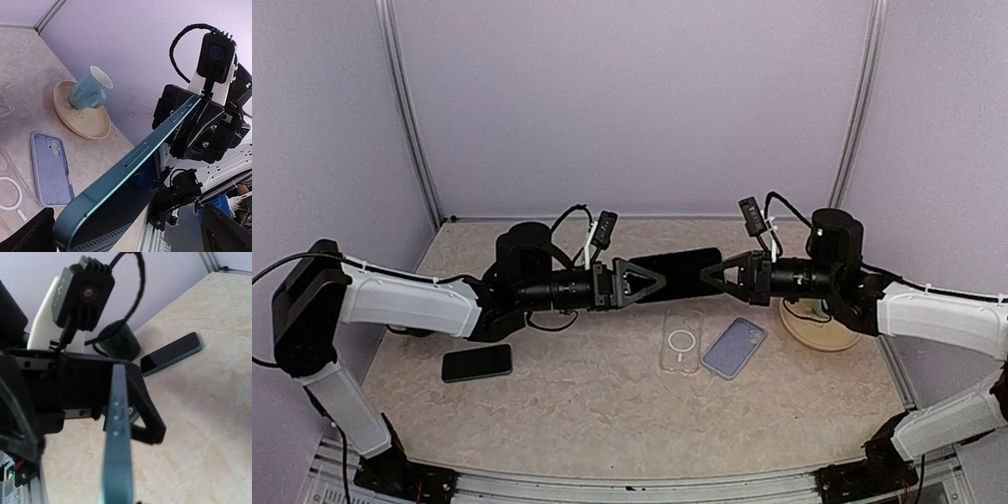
In this image, the depth of the phone near (172, 354) is roughly 58.5 centimeters.
In this image, the depth of the dark green cup near (117, 341) is roughly 63.5 centimeters.
In this image, the depth of the surface at (53, 336) is roughly 22.9 centimeters.
In this image, the depth of the surface at (10, 484) is roughly 56.8 centimeters.
In this image, the depth of the surface at (190, 453) is roughly 38.8 centimeters.
In this image, the depth of the surface at (92, 490) is roughly 43.7 centimeters.
The scene depth at the surface at (175, 488) is 35.9 centimeters.
The z-distance from the camera to the surface at (5, 322) is 23.9 centimeters.
